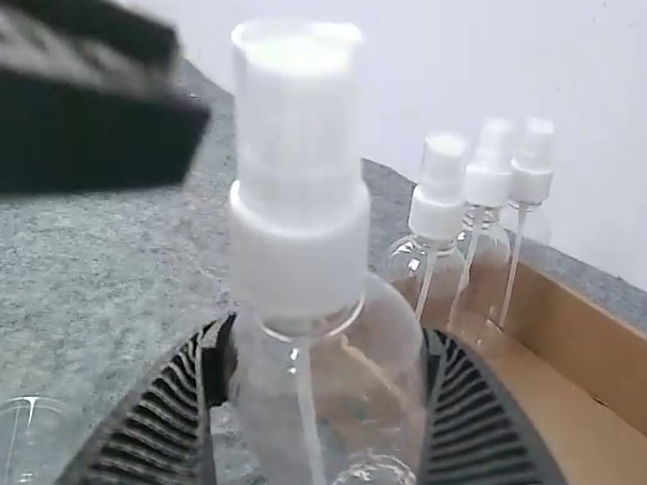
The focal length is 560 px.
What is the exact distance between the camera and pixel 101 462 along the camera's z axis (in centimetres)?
8.7

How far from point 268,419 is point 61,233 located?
1.036 ft

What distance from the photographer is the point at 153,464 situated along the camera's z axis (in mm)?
88

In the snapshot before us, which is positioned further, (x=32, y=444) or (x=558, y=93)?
(x=558, y=93)

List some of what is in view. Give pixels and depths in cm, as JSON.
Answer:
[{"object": "upright bottle", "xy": [316, 407], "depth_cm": 11.5}]

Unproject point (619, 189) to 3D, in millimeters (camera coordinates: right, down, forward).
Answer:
(232, -42, 428)

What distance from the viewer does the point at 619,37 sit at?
0.391 m

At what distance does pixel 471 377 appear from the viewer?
106 mm

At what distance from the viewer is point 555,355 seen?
34.3cm

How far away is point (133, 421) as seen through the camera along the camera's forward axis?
0.096m

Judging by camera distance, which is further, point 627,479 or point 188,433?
point 627,479

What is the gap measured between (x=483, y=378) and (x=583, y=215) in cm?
40.0

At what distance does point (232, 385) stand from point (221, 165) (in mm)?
407

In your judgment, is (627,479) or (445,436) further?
(627,479)

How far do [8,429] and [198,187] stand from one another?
9.89 inches

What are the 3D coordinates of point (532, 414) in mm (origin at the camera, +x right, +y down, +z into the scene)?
(116, 96, 310)

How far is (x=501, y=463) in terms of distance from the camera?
3.22 inches

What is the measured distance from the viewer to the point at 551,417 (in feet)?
1.019
